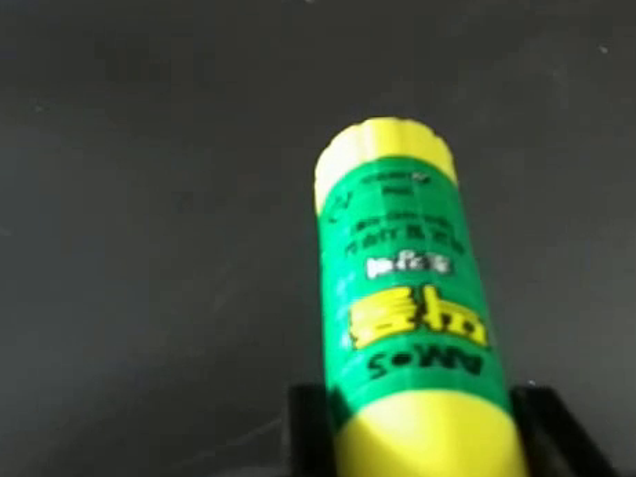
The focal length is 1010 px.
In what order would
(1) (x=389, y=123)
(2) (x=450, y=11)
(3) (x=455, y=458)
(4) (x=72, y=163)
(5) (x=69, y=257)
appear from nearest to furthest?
(3) (x=455, y=458)
(1) (x=389, y=123)
(2) (x=450, y=11)
(4) (x=72, y=163)
(5) (x=69, y=257)

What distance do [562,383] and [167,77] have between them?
0.25 meters

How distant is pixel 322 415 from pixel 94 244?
1.002ft

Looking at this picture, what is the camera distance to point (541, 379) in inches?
19.86

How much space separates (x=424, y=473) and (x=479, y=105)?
0.919 feet

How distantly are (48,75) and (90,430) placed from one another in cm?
21.4

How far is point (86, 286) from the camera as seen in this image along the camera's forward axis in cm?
45.6

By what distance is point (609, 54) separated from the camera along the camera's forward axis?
0.39m

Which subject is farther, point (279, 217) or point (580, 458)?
point (279, 217)

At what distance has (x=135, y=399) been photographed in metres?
0.51

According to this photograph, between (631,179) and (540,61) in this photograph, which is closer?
(540,61)

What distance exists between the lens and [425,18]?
0.38m

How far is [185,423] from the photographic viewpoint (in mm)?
522

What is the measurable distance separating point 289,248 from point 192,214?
0.149 feet

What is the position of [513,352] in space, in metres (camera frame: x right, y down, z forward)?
(0.094, 0.055, 0.491)

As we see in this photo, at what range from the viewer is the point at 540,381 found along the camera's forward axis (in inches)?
19.87

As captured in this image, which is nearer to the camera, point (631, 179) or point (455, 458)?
point (455, 458)

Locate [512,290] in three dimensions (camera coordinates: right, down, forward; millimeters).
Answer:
(87, 24, 465)

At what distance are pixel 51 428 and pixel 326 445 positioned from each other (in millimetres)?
410

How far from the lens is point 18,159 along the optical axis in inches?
16.16

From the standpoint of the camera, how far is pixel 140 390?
50.3 centimetres

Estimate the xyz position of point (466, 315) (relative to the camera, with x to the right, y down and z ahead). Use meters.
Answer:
(0.024, 0.013, 0.167)

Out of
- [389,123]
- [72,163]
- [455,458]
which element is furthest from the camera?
[72,163]
